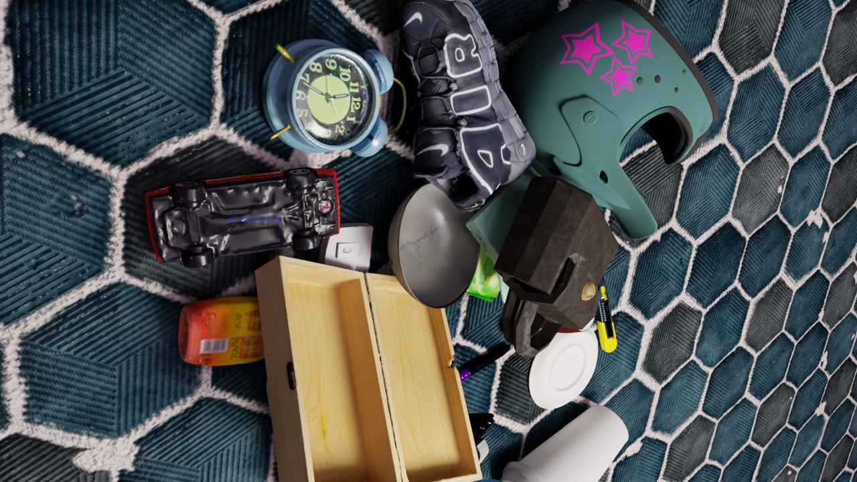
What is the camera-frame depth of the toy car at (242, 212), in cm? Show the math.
Edge pixels: (149, 230), (340, 208)
Real size across the line of sight ≈ 19.5 cm
Size in the image = sqrt((340 - 149)^2 + (230 - 208)^2) = 192 px
Focal length ≈ 610 px
Depth = focal length * real size / size in the image = 610 * 19.5 / 192 = 62.0 cm
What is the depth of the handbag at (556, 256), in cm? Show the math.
Edge pixels: (578, 188), (523, 356)
Real size across the line of sight ≈ 22.0 cm
Size in the image = sqrt((578 - 523)^2 + (356 - 188)^2) = 177 px
Depth = focal length * real size / size in the image = 610 * 22.0 / 177 = 75.8 cm
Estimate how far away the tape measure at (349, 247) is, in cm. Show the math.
Edge pixels: (320, 247), (371, 247)
Real size across the line of sight ≈ 6.0 cm
Size in the image = 371 - 320 = 51 px
Depth = focal length * real size / size in the image = 610 * 6.0 / 51 = 71.8 cm
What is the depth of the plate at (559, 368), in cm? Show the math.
Edge pixels: (595, 334), (532, 399)
Real size across the line of sight ≈ 15.0 cm
Size in the image = sqrt((595 - 532)^2 + (399 - 334)^2) = 91 px
Depth = focal length * real size / size in the image = 610 * 15.0 / 91 = 100.5 cm
